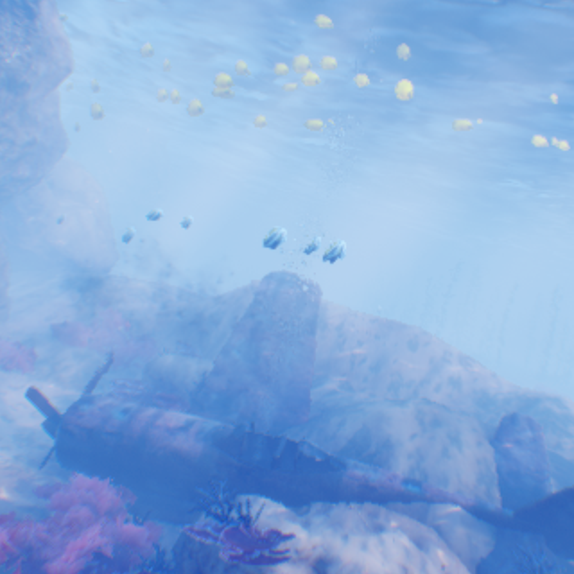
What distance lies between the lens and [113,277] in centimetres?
2392

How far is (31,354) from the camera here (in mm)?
17576

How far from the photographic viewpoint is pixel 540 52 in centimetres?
1653

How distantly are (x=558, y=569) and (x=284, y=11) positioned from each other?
17976 mm

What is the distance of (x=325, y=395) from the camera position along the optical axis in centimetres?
1503

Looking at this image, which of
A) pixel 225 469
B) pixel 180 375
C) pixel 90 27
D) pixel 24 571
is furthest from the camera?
pixel 90 27

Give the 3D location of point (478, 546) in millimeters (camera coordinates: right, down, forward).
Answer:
(3279, 4311, 9978)

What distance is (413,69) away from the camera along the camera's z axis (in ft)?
69.1

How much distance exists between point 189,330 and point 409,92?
10.5 meters

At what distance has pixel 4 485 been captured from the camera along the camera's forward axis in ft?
38.1

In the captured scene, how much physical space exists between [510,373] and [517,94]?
29.1 m

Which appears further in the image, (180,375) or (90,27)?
(90,27)

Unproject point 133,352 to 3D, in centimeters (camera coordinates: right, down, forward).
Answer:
(-448, 184, 1864)

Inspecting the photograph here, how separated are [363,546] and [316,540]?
0.69 metres

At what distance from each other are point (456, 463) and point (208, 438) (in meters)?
4.67

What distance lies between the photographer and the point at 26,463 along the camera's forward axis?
1257 cm

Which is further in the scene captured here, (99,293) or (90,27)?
(90,27)

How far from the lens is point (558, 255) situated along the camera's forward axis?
64.4m

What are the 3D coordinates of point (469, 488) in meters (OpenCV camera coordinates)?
(3.37, 3.62, 10.67)

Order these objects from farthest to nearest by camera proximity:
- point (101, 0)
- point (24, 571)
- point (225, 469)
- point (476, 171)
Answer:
point (476, 171)
point (101, 0)
point (225, 469)
point (24, 571)

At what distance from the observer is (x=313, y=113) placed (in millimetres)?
32230

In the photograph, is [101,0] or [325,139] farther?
[325,139]

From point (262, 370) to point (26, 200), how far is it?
1610cm
